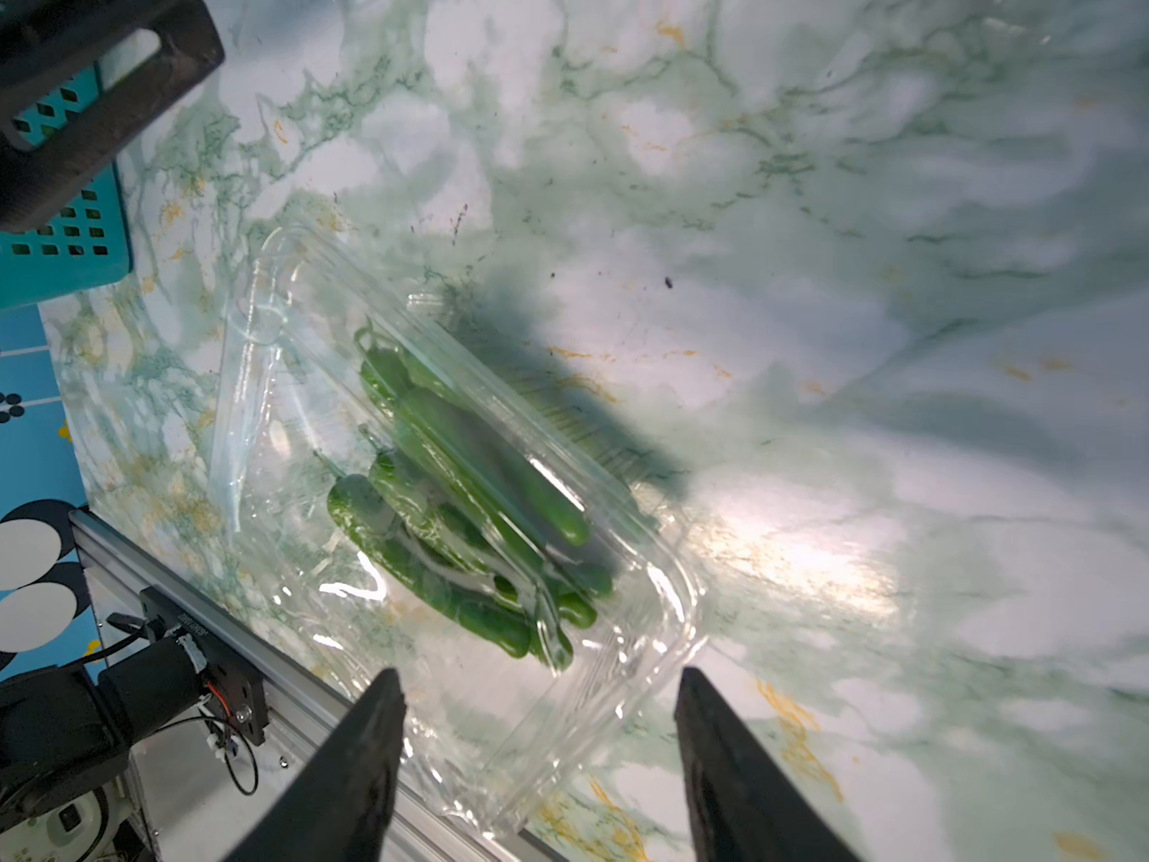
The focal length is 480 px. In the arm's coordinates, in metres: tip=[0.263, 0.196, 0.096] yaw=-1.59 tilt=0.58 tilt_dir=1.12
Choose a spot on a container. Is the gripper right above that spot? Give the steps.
Container: at (424, 522)
Spot straight below the gripper: (650, 529)
Gap right in the picture ~ -0.071 m
Gap up in the picture ~ 0.000 m
Picture right, in the arm's axes = (cos(yaw), sin(yaw)) = (cos(-1.59), sin(-1.59)) = (-0.019, -1.000)
Picture up, in the arm's axes = (-sin(yaw), cos(yaw)) = (1.000, -0.019)
Move = gap right * picture right + gap up * picture up = -0.071 * (-0.019, -1.000) + 0.000 * (1.000, -0.019) = (0.001, 0.071) m
Target = tip + move = (0.263, 0.196) + (0.001, 0.071) = (0.264, 0.267) m
Length of the move = sqrt(0.001**2 + 0.071**2) = 0.071 m
Lined up (within 0.02 m)? 0.071 >= 0.02, so no
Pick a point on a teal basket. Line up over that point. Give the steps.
Teal basket: at (13, 271)
Spot straight below the gripper: (650, 529)
Gap right in the picture ~ -0.364 m
Gap up in the picture ~ 0.086 m
Picture right, in the arm's axes = (cos(yaw), sin(yaw)) = (cos(-1.59), sin(-1.59)) = (-0.019, -1.000)
Picture up, in the arm's axes = (-sin(yaw), cos(yaw)) = (1.000, -0.019)
Move = gap right * picture right + gap up * picture up = -0.364 * (-0.019, -1.000) + 0.086 * (1.000, -0.019) = (0.093, 0.362) m
Target = tip + move = (0.263, 0.196) + (0.093, 0.362) = (0.356, 0.558) m
Length of the move = sqrt(0.093**2 + 0.362**2) = 0.374 m
Lined up before the move (within 0.02 m)? 0.374 >= 0.02, so no
